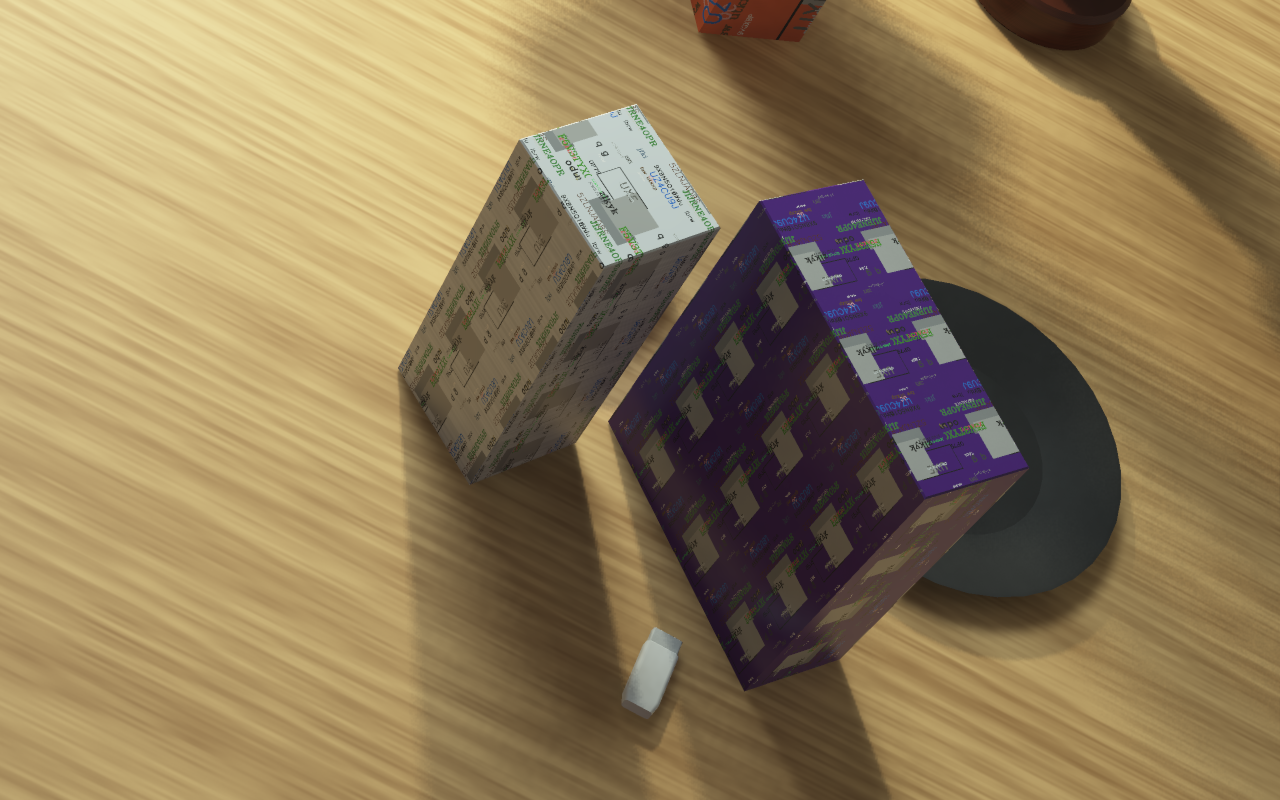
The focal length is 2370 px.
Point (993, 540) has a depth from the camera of 1.34 meters.
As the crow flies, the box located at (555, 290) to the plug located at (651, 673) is 0.22 meters.
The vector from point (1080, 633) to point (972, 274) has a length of 0.24 meters.
